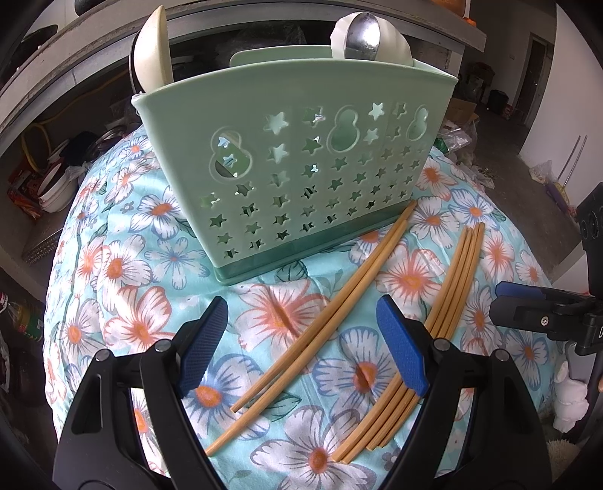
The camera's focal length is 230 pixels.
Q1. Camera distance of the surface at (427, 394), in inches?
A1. About 2.0 in from the camera.

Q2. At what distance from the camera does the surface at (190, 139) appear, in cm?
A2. The camera is 7.7 cm from the surface at (190, 139).

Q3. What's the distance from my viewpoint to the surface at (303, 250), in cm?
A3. I'd estimate 17.9 cm.

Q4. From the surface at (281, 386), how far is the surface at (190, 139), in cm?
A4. Estimated: 13.4 cm.

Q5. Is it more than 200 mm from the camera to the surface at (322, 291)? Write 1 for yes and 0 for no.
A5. 0

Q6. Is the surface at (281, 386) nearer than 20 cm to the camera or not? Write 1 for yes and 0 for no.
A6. 1

